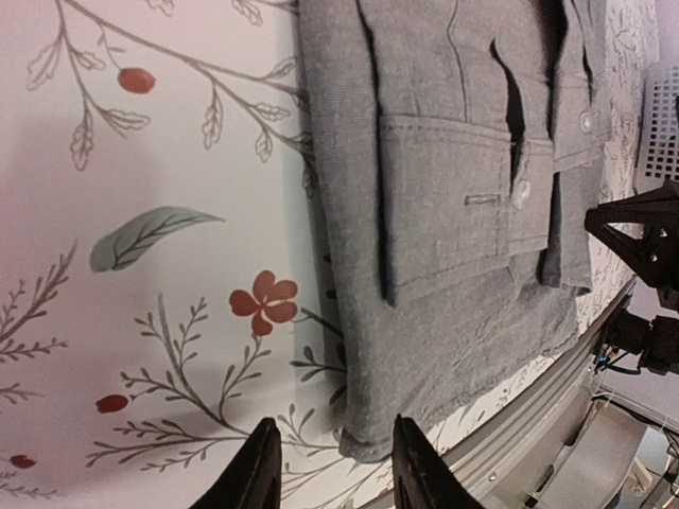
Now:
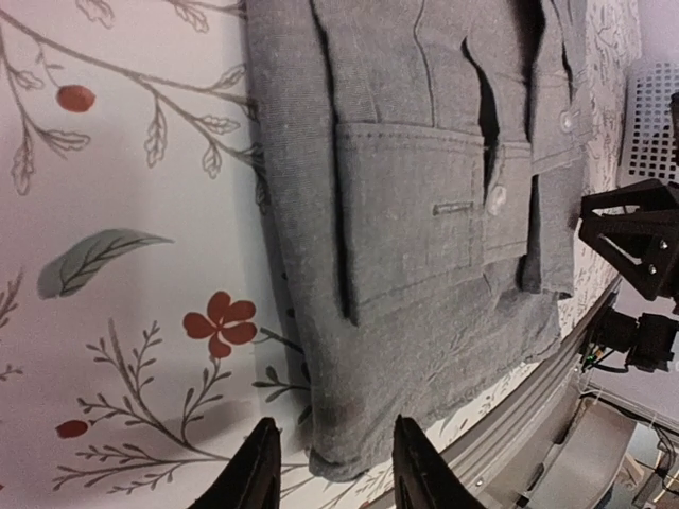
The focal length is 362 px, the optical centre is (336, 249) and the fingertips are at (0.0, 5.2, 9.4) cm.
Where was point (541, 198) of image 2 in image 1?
[562, 195]
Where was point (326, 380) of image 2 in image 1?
[363, 358]
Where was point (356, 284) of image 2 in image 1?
[395, 266]
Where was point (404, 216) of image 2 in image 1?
[439, 205]
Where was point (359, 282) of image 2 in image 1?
[397, 264]
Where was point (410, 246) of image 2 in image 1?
[443, 233]
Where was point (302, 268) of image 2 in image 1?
[347, 249]
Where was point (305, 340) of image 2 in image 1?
[345, 320]
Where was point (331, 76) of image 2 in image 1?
[376, 72]
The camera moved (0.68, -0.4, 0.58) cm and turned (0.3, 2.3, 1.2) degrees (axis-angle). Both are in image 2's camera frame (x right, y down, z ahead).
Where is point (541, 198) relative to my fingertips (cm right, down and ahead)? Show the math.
In image 1: (562, 195)
Lens distortion: too large to triangulate
Estimated depth ≈ 16.4 cm
Right of the camera ≈ 10.5 cm
Down from the camera ≈ -2.6 cm
Offset = (right, down, depth) − fingertips = (10.5, -2.6, 16.4) − (0.0, 5.2, 9.4) = (10.5, -7.8, 7.0) cm
Would the fingertips close on that exact spot? no
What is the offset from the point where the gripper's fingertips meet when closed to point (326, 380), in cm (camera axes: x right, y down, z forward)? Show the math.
In image 1: (363, 358)
Lens distortion: small
Without the rotation = (363, 358) rotated by (-0.3, -2.3, -1.2) degrees = (351, 359)
Shift in x = 351 − 326 = 25 px
Pixels from centre = 351 − 336 = 15 px
Depth = (focal length × move right − pixels from centre × move ahead) / shift = (362 × 0.68 − 15 × 0.58) / 25 = (246.16 − 8.7) / 25 = 237.46 / 25 = 9.5 cm
Right of the camera ≈ -0.3 cm
Down from the camera ≈ 3.6 cm
Offset = (right, down, depth) − fingertips = (-0.3, 3.6, 9.5) − (0.0, 5.2, 9.4) = (-0.3, -1.6, 0.1) cm
Would the fingertips close on that exact spot? maybe
